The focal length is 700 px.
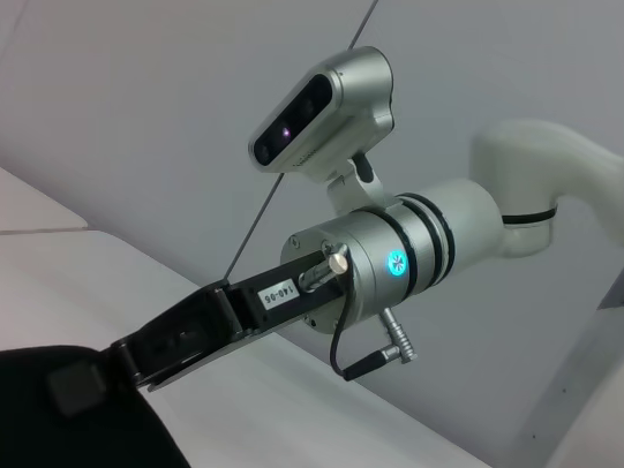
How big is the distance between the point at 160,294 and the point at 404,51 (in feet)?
1.268

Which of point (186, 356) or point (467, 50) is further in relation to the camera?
point (467, 50)

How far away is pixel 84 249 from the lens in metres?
0.748

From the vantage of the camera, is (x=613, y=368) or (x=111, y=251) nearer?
(x=111, y=251)

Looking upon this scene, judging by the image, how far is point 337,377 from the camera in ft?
2.625

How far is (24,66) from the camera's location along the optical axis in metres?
0.882

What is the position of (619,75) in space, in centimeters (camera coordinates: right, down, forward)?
(33.2, -17.1, 77.7)

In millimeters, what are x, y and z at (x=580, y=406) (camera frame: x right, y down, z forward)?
(741, 477, 1959)

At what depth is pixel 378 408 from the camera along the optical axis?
0.775 meters

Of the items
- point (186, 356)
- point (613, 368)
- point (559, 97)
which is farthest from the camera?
point (613, 368)

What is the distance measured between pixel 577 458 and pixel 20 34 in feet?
5.842

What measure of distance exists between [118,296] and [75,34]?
382mm

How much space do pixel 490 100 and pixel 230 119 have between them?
0.304 m

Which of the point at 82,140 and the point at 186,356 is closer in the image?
the point at 186,356

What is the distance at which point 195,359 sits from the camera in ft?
1.113

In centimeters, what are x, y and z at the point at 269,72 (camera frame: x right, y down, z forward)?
(-5.1, -19.3, 84.1)

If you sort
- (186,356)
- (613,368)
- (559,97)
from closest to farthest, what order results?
(186,356)
(559,97)
(613,368)

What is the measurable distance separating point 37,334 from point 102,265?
0.224m

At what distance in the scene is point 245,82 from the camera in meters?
0.847

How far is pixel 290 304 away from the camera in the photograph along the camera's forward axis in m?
0.356

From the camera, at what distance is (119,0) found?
2.826 feet

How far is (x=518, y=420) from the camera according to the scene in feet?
2.683

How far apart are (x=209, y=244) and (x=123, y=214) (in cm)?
11.5
